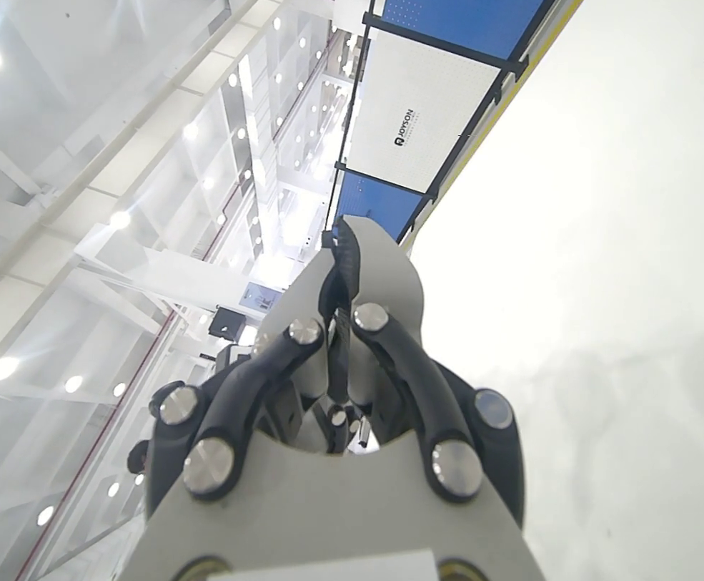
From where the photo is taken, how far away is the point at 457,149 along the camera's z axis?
2.63 m

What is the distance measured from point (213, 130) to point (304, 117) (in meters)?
2.60

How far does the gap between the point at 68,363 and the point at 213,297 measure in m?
4.07

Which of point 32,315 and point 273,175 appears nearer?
point 32,315

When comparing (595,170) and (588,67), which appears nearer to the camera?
(595,170)

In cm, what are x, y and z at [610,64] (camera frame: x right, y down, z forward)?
(20.4, -17.8, 23.2)

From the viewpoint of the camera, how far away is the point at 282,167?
8.66m

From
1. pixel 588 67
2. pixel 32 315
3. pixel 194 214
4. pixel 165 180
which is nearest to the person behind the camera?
pixel 588 67

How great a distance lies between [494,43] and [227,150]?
25.645 feet

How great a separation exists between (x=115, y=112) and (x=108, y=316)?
4546mm

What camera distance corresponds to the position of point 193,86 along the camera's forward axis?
648.9 cm

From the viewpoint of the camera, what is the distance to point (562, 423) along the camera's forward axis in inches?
7.92

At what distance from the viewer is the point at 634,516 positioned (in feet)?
0.50

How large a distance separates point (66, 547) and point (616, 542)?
11464 millimetres

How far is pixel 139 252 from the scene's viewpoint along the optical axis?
5.89 metres

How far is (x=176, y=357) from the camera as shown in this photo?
9373 mm

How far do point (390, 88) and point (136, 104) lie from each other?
23.301 ft

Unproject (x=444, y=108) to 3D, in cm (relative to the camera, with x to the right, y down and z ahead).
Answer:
(73.9, -142.4, 232.5)

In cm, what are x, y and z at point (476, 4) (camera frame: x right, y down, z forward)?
(76.3, -173.1, 172.2)

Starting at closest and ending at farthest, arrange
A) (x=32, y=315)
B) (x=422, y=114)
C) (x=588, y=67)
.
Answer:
(x=588, y=67) → (x=422, y=114) → (x=32, y=315)

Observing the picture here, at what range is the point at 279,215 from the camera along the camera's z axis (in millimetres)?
9072

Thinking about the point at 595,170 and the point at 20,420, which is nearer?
the point at 595,170

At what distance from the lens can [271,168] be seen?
28.511 feet
